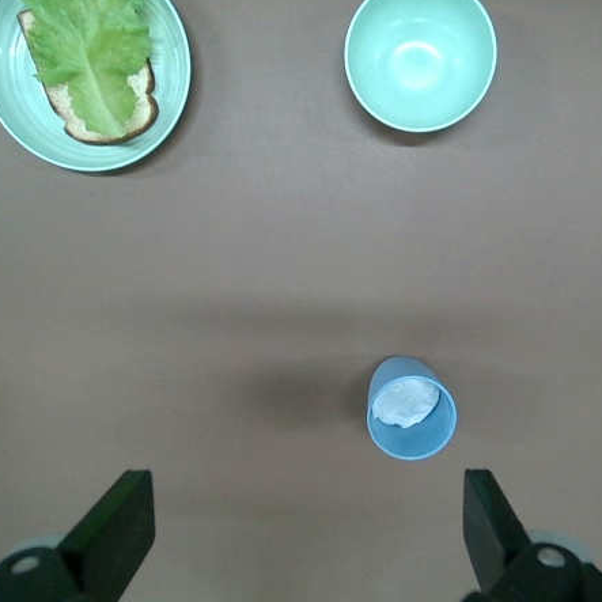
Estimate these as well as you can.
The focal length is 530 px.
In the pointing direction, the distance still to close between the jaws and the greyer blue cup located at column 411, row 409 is 14.4 in.
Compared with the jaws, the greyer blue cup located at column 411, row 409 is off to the right.
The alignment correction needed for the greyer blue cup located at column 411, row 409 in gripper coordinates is 3.1 in to the right and 4.0 in down.
